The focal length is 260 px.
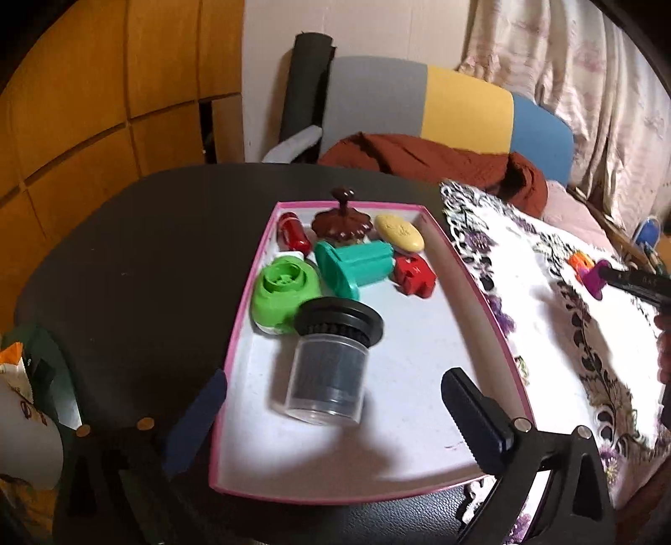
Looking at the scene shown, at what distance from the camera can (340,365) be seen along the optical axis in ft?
0.440

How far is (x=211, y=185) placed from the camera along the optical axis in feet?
1.353

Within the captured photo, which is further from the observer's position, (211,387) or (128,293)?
(128,293)

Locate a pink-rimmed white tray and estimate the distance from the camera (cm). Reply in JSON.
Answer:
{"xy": [419, 419], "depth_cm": 14.9}

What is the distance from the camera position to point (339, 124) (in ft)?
2.793

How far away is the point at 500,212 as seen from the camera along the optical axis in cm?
41.0

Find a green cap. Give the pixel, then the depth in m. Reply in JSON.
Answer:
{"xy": [281, 297], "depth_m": 0.176}

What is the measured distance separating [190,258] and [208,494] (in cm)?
24.2

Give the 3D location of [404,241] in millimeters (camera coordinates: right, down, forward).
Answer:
(75, -54, 258)

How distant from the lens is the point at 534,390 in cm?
15.9

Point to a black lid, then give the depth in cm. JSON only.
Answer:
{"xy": [339, 316], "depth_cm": 14.5}

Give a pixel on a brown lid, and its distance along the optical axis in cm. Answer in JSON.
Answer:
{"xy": [342, 220], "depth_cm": 25.7}

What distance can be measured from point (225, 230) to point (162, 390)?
0.214 meters

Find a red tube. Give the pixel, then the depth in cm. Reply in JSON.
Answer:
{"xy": [293, 231], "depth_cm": 26.6}

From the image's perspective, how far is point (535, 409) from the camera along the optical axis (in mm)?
147

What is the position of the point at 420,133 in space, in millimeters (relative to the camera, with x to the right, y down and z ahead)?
(332, -610, 807)

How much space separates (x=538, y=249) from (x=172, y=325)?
1.685 feet

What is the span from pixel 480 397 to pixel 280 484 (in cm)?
11.8

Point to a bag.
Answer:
(14, 364)

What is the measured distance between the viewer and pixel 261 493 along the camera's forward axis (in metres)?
0.111

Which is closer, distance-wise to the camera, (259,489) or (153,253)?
(259,489)

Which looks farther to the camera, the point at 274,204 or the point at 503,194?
the point at 503,194

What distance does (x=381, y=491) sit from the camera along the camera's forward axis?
115 mm
